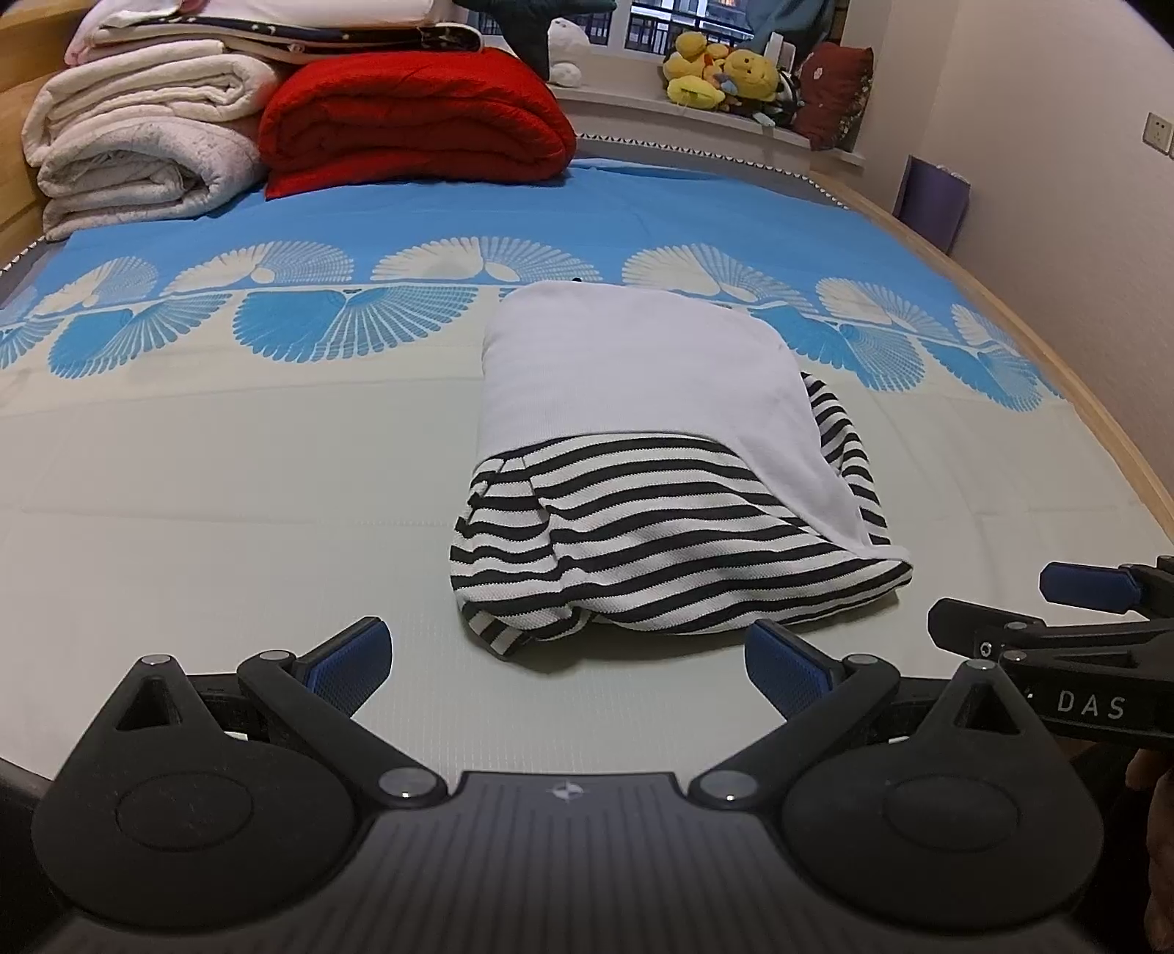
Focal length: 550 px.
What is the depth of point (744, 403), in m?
0.35
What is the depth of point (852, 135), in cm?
116.8
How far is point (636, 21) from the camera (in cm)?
148.8
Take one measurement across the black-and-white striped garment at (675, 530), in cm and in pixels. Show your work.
Real size ~ 11.6 cm
Endpoints: (665, 433), (687, 634)
Apparent size = sqrt((687 - 665)**2 + (634 - 433)**2) = 202 px
